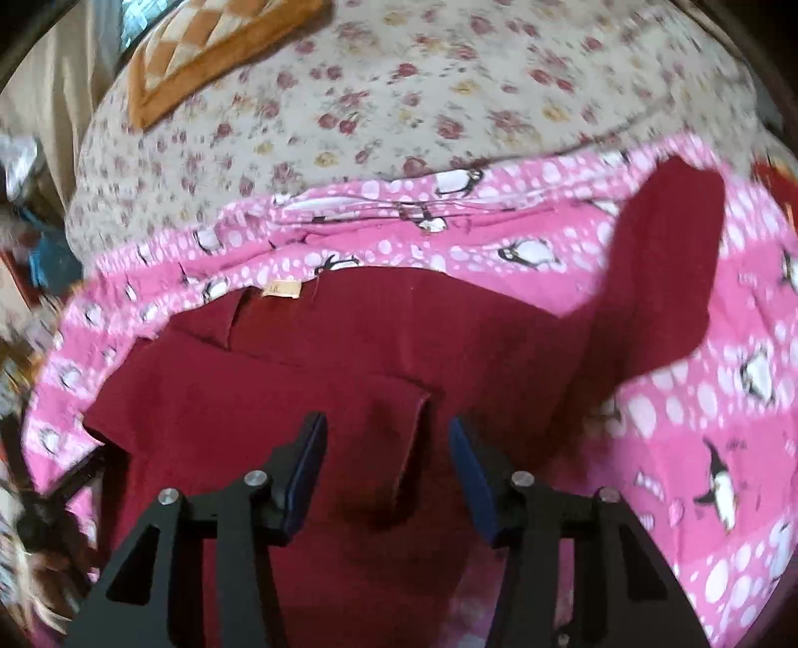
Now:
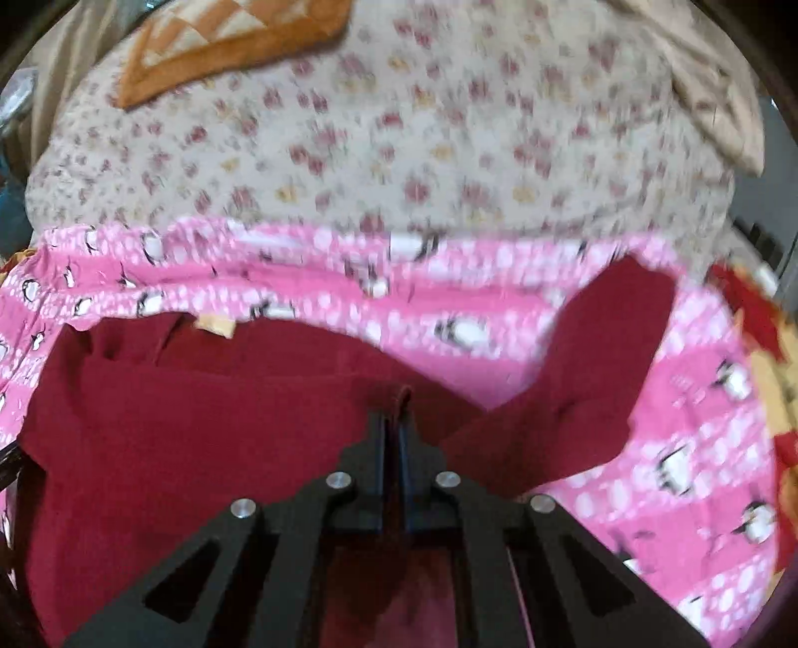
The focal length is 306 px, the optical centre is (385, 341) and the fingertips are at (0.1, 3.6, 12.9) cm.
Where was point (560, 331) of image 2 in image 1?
[622, 238]
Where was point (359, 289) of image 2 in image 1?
[417, 227]
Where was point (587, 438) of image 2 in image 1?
[667, 339]
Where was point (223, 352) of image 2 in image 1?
[292, 311]
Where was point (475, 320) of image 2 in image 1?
[535, 237]
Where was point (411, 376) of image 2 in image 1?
[484, 296]
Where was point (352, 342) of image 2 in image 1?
[416, 273]
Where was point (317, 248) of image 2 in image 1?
[367, 199]
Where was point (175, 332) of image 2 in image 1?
[243, 304]
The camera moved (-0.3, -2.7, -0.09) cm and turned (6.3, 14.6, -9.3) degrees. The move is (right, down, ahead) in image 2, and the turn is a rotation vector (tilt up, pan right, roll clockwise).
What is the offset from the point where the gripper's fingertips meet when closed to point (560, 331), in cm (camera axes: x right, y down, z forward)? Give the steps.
Match in image 1: (622, 238)
Lens distortion: too large to triangulate
Depth by eye ≈ 21.9 cm
Right of the camera ≈ 14.2 cm
Down from the camera ≈ -0.8 cm
From the fingertips = (right, down, depth) - fingertips = (14.2, -0.8, 21.9) - (0.1, 3.6, 12.9) = (14.1, -4.4, 9.0) cm
Between the fingers? no
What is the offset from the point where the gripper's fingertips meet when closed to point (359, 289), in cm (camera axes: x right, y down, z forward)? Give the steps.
Match in image 1: (417, 227)
Lens distortion: too large to triangulate
Depth by eye ≈ 30.1 cm
Right of the camera = (x - centre x) × depth / focal length = (359 - 385) × 30.1 / 306 = -2.6 cm
Down from the camera = (y - centre y) × depth / focal length = (289 - 341) × 30.1 / 306 = -5.1 cm
From the fingertips = (right, down, depth) - fingertips = (-2.6, -5.1, 30.1) - (0.1, 3.6, 12.9) = (-2.7, -8.7, 17.2) cm
Between the fingers? no
